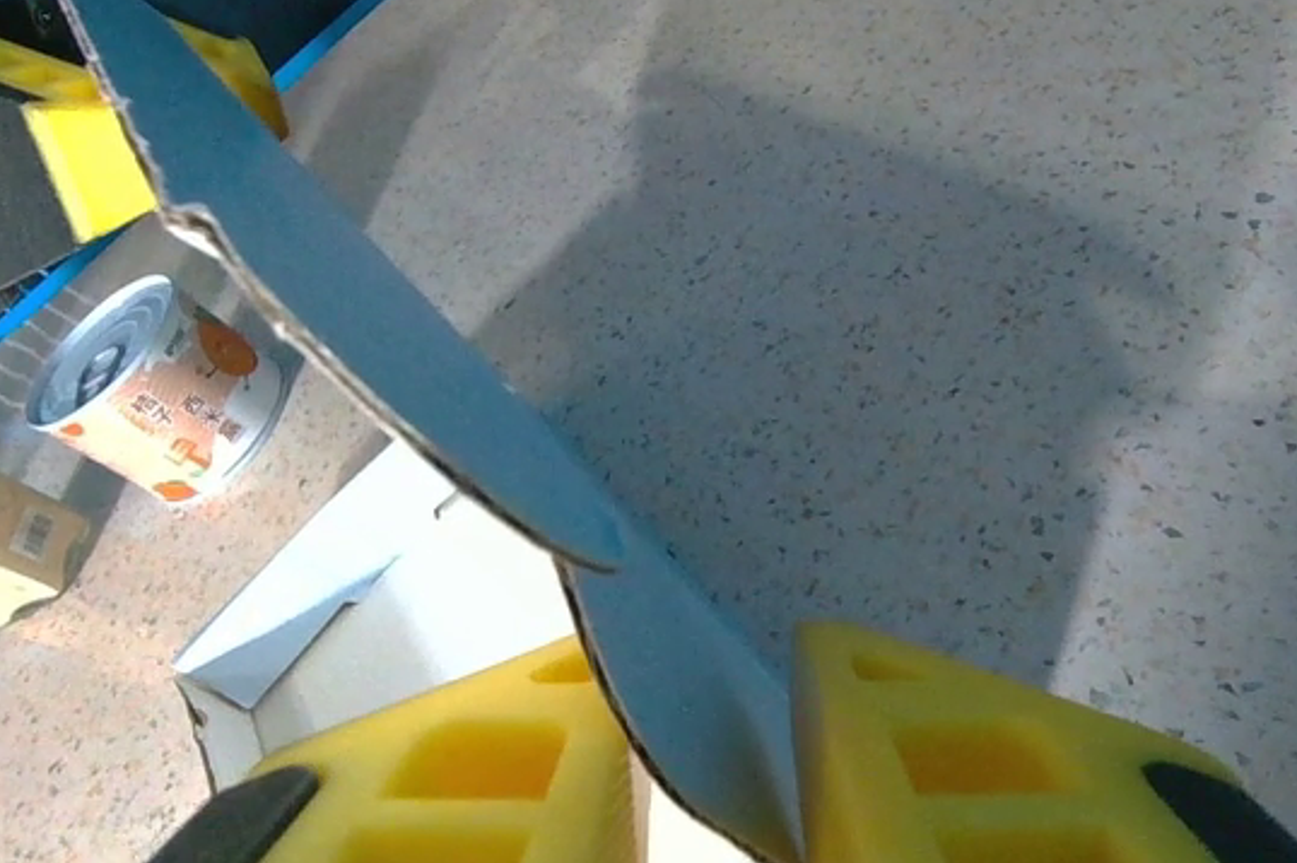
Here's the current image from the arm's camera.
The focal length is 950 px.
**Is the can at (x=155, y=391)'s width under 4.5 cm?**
No.

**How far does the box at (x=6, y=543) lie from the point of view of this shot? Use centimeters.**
It's 37.9 cm away.

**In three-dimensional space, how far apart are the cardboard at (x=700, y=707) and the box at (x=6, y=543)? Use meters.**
Just about 0.414 m.

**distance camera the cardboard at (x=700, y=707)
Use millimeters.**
It's roughly 84 mm from the lens.

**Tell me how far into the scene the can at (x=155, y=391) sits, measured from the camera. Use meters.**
Its depth is about 0.359 m.

